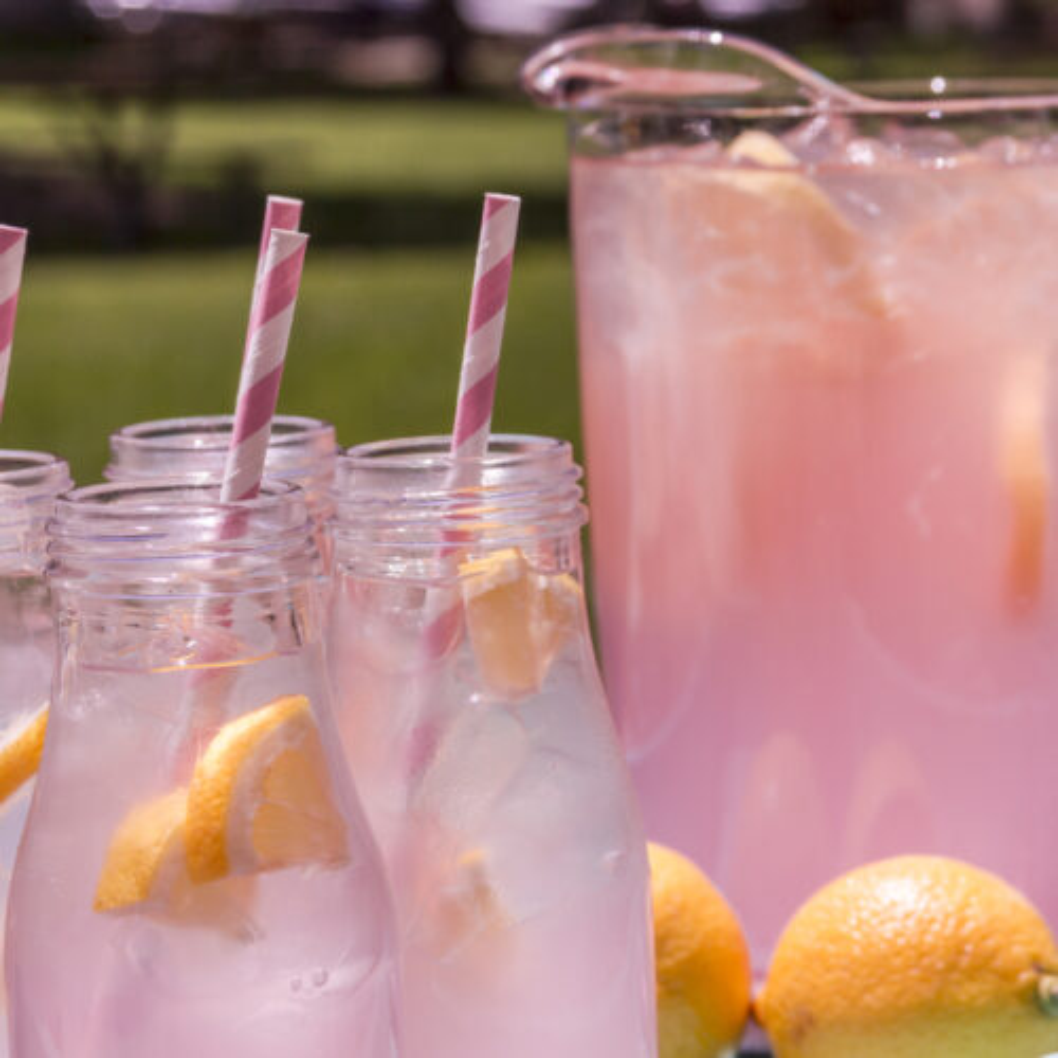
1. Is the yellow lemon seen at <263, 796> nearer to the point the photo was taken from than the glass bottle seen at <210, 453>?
yes
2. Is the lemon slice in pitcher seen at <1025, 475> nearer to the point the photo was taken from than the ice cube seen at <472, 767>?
no
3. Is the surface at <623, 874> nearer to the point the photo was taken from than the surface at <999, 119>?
yes
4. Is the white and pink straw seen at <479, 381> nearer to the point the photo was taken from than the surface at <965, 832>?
yes
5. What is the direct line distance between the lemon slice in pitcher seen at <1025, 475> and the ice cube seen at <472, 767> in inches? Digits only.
8.5
